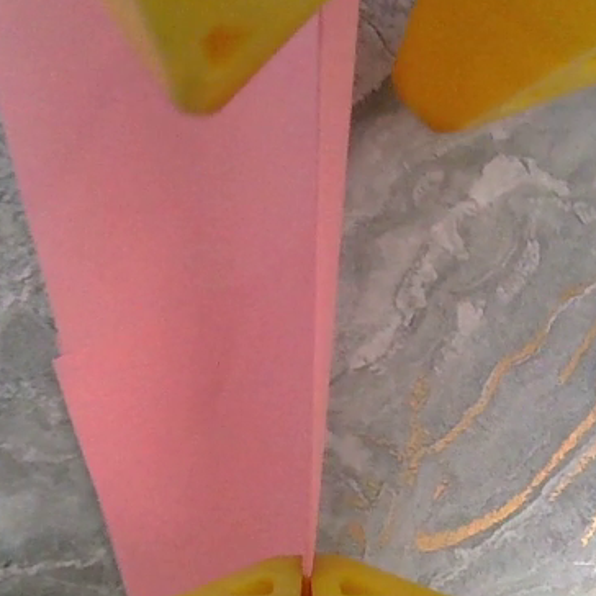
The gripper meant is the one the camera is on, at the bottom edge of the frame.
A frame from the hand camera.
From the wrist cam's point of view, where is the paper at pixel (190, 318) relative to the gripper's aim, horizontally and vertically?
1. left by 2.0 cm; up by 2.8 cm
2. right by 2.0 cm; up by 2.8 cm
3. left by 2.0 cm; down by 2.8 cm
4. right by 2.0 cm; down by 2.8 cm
1.

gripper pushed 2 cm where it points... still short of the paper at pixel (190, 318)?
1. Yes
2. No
1.

